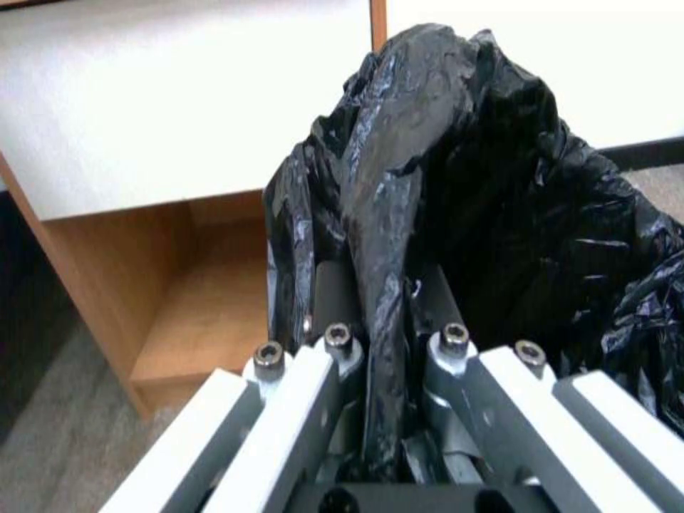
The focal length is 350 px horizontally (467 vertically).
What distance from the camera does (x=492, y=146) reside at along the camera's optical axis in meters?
0.151

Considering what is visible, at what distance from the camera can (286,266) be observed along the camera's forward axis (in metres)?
0.148

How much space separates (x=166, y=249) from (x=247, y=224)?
160 mm

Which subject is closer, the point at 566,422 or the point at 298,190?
the point at 566,422

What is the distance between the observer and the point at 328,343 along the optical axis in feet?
0.315

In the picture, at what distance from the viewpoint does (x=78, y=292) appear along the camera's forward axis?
417 mm

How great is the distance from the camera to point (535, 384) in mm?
75

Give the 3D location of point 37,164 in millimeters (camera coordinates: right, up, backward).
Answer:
(-295, 65, -335)

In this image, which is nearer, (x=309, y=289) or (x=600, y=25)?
(x=309, y=289)

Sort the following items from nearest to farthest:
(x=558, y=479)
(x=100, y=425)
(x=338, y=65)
(x=558, y=479), (x=338, y=65), (x=100, y=425)

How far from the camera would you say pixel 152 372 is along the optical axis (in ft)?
1.627

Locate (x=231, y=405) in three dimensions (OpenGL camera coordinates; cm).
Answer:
(-2.4, -2.6, -7.8)

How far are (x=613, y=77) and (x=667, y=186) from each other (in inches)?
9.18

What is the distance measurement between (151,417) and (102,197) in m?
0.294

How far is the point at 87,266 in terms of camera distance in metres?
0.427

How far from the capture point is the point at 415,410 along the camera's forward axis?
99mm

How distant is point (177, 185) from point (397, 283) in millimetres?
316
